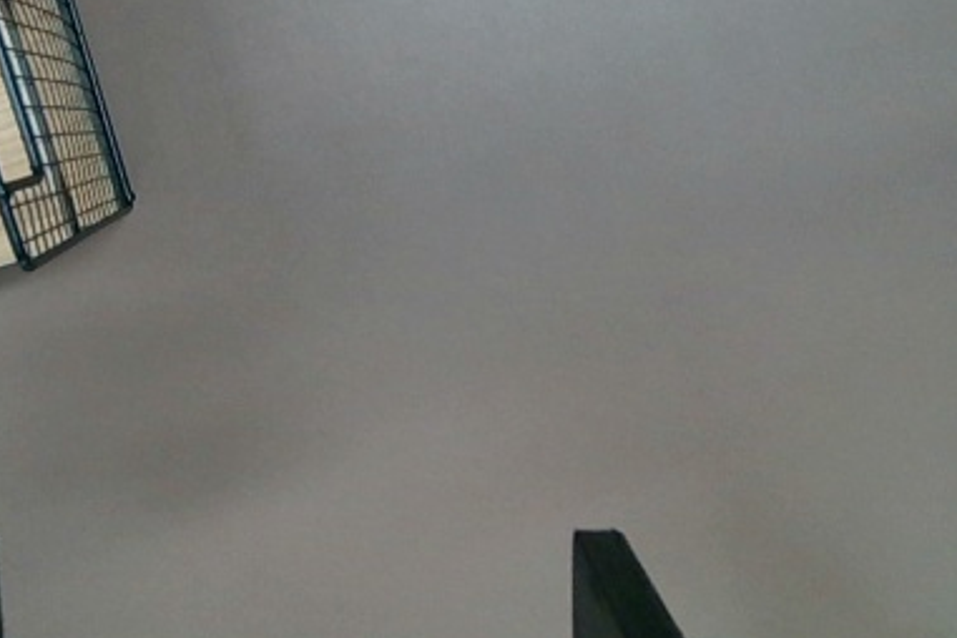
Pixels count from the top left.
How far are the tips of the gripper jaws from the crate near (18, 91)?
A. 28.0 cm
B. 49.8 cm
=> A.
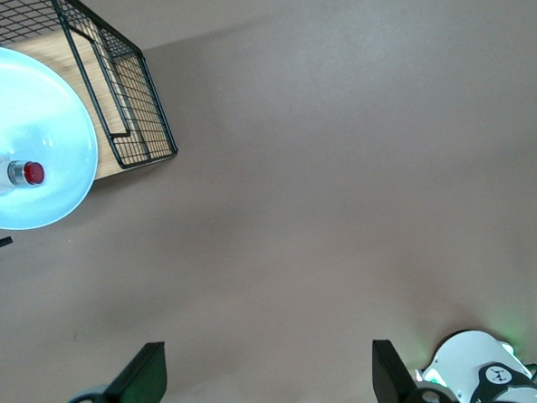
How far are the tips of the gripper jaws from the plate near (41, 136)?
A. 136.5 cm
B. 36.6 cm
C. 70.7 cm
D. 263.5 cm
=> B.
